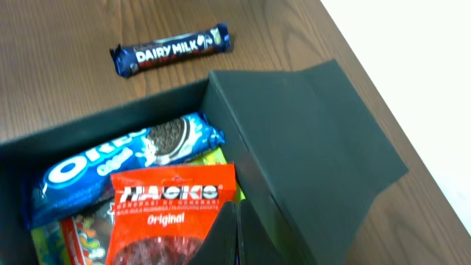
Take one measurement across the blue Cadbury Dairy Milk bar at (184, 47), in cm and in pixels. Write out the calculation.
Actual size: about 14.5 cm
Opposite edges: (114, 63), (229, 38)
Size in pixels = sqrt((229 - 114)^2 + (63 - 38)^2) = 118 px
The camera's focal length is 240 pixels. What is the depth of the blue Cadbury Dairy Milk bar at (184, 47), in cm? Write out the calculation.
Depth = focal length * actual size / size in pixels = 240 * 14.5 / 118 = 29.5 cm
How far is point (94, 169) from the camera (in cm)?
20.6
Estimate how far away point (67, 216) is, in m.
0.20
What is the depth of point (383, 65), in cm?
36.9
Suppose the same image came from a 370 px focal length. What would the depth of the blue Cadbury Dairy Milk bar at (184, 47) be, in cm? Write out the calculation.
Depth = focal length * actual size / size in pixels = 370 * 14.5 / 118 = 45.5 cm
